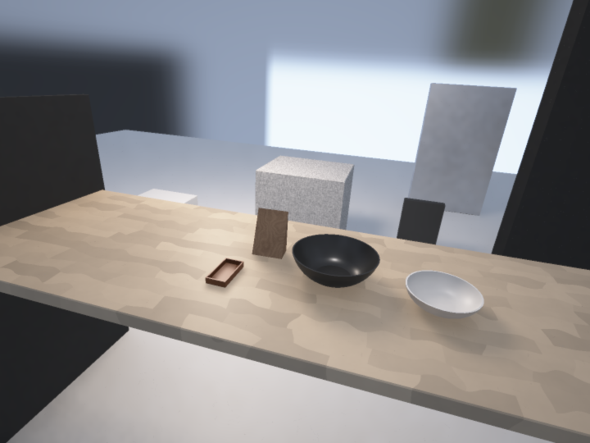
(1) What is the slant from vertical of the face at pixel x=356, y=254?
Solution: ~37°
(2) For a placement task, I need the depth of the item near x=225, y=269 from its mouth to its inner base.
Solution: ~1 cm
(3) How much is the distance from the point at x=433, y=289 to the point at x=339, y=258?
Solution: ~21 cm
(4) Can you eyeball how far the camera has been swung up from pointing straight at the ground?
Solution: ~67°
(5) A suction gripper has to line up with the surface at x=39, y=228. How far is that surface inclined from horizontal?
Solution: ~0°
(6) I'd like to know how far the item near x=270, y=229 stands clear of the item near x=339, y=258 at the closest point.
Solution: ~5 cm
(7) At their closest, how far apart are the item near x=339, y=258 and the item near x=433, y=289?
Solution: ~6 cm
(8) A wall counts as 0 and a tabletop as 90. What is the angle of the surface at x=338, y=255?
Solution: ~46°
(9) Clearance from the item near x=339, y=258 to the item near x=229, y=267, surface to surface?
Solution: ~12 cm
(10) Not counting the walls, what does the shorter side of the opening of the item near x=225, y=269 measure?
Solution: ~4 cm
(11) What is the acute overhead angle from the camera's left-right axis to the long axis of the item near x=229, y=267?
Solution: ~73°
